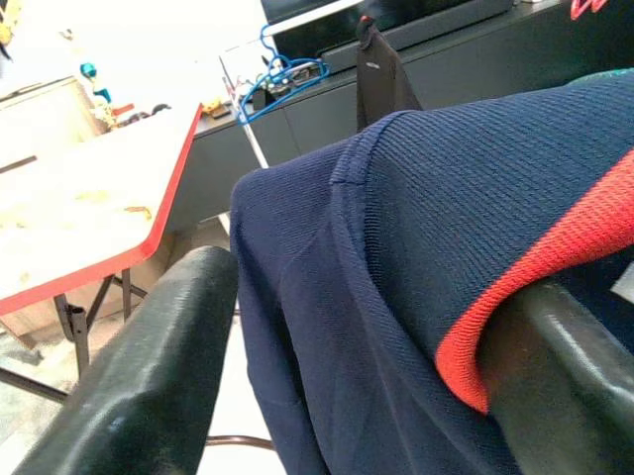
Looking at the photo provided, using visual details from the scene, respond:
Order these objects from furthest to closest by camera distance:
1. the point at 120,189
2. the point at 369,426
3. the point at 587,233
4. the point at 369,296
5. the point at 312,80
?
the point at 312,80
the point at 120,189
the point at 369,426
the point at 369,296
the point at 587,233

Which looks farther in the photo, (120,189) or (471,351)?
(120,189)

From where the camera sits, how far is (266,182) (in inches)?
4.79

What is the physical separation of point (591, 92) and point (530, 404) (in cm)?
5.5

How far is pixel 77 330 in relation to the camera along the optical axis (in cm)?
78.3

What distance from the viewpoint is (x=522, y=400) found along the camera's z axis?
6.8 cm

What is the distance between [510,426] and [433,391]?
0.015m

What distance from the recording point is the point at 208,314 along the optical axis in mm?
73

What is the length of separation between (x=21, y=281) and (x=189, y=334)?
524 mm

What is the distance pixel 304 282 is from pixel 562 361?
0.077m

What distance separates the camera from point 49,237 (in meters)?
0.565

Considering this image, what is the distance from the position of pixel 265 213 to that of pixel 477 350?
0.074 m

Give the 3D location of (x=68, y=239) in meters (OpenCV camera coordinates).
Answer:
(-0.338, 0.005, 0.531)

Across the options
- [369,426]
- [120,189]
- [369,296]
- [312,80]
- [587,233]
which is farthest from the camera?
[312,80]

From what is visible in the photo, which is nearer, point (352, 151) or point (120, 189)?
point (352, 151)

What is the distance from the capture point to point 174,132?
0.835m

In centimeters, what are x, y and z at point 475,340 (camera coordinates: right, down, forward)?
(2.9, 2.0, 7.5)

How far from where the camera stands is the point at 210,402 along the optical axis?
70 millimetres

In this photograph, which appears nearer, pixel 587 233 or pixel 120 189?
pixel 587 233

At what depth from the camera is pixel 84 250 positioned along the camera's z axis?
0.484m

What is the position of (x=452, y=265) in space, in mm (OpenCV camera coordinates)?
(25, 6, 76)

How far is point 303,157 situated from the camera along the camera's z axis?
4.48 inches
